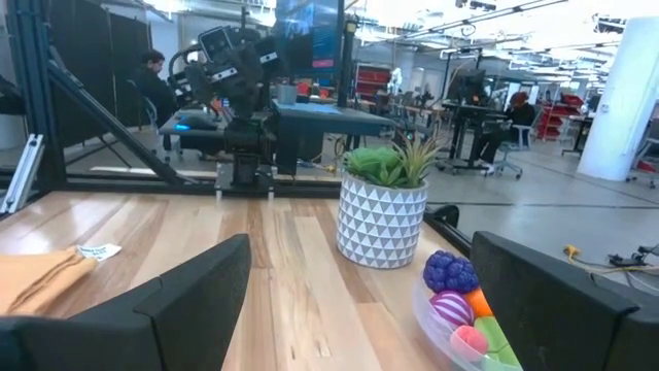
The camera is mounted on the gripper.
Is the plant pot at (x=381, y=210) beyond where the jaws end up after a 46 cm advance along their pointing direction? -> No
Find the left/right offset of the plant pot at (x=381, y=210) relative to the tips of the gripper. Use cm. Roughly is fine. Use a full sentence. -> The lateral move that lines the hand up with the plant pot at (x=381, y=210) is 6 cm to the right.
